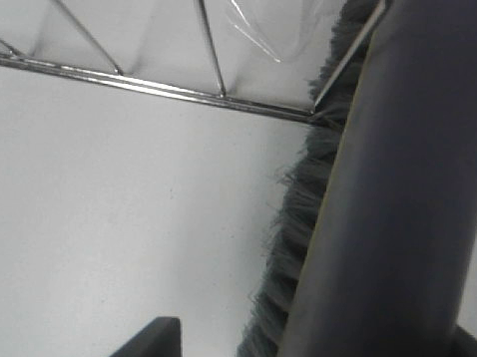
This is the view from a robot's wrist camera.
The handle at (399, 250), as compared with the black bristles at (288, 250), is found further to the right in the image.
With the black bristles at (288, 250) as reference, camera depth of the handle at (399, 250): closer.
